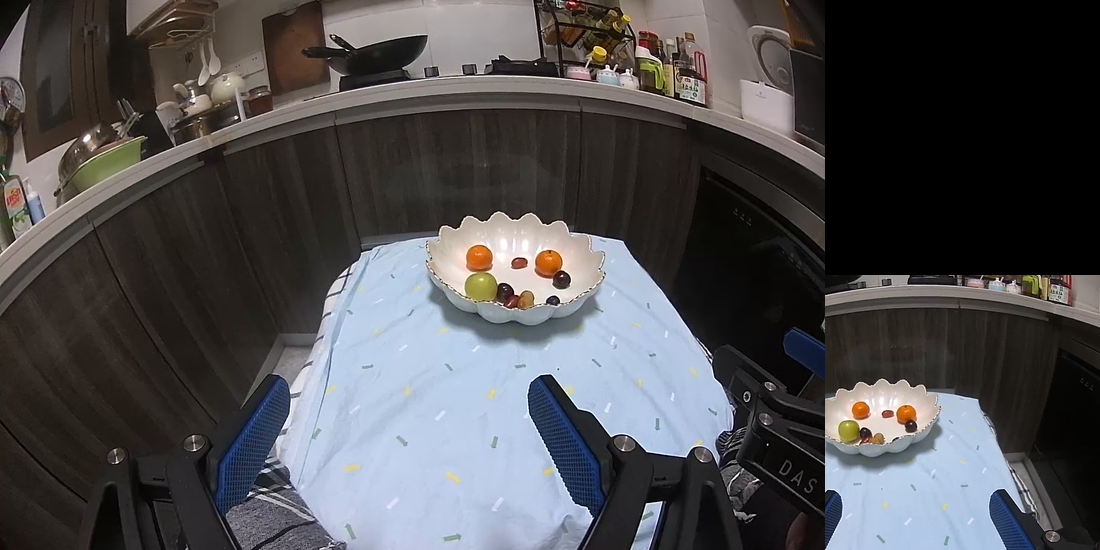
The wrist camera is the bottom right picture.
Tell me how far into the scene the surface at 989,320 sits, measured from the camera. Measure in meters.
0.707 m
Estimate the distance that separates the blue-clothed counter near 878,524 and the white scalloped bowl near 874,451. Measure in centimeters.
13.2 cm
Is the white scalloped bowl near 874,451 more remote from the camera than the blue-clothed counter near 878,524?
yes
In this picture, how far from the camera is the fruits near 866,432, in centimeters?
42.2 cm
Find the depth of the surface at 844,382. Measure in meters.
0.712 m
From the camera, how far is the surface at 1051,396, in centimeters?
83.9 cm
